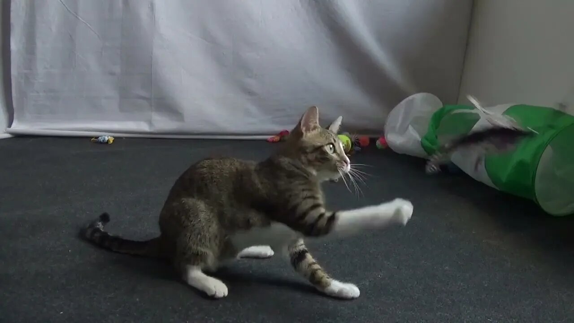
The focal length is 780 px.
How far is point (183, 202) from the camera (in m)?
1.199
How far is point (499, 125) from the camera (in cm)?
153.4
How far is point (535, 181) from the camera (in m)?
1.498
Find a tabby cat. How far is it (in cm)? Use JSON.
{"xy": [258, 212], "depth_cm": 118.3}
